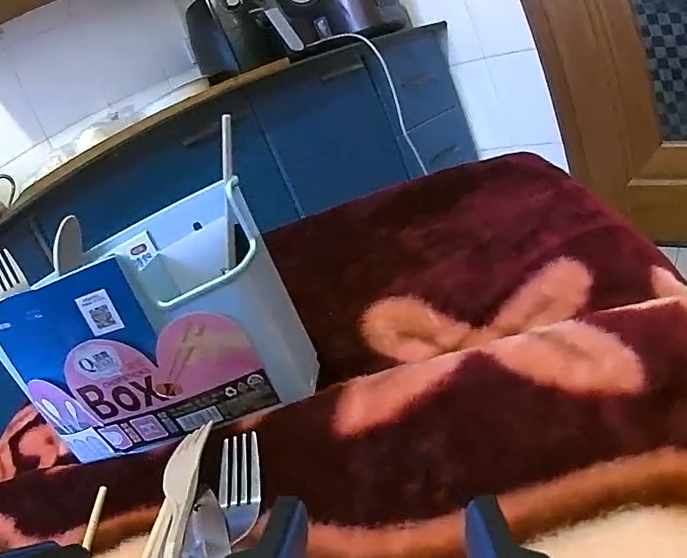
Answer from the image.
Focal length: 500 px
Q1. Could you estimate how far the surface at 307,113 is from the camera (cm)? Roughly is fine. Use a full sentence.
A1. Looking through the camera, the surface at 307,113 is about 104cm away.

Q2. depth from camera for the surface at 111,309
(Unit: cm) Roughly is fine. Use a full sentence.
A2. The distance between the lens and the surface at 111,309 is 23cm.

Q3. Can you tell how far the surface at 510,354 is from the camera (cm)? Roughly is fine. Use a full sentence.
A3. Relative to the camera, the surface at 510,354 sits at a depth of 22cm.

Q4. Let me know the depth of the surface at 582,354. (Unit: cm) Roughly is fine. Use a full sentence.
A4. The surface at 582,354 sits 20cm from the camera.

